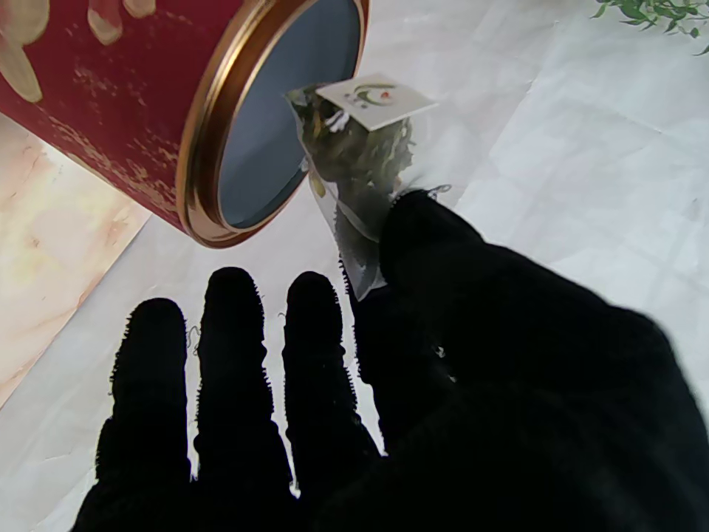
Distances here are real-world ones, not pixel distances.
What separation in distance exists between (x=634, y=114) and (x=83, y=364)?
0.583 meters

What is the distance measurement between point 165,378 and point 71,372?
0.301m

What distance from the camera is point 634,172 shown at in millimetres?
418

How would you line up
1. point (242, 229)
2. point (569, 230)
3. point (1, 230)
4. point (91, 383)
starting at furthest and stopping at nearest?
point (569, 230) > point (91, 383) > point (1, 230) > point (242, 229)

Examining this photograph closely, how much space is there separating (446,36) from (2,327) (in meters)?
0.512

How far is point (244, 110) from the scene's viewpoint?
94mm

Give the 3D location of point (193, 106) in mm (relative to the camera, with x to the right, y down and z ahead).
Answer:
(-35, -35, 85)

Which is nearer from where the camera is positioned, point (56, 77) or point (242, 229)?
point (56, 77)

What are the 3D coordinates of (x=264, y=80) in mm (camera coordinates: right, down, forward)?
(-22, -44, 94)

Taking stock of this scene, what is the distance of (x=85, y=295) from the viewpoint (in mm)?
353

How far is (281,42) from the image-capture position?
0.303ft

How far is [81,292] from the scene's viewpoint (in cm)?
34.7

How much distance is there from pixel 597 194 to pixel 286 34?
0.404 metres

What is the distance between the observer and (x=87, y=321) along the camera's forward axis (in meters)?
0.345

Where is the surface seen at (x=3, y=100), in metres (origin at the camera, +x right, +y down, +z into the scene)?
(-0.104, -0.049, 0.108)

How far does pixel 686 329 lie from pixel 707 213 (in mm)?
118

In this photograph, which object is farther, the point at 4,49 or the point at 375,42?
the point at 375,42

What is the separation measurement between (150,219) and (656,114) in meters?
0.524

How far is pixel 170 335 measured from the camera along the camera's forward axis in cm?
11.3

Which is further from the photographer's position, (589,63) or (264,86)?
(589,63)

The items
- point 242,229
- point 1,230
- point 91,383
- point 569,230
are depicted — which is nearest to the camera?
point 242,229

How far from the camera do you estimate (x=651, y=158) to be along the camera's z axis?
424 mm

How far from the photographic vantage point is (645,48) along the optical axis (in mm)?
460
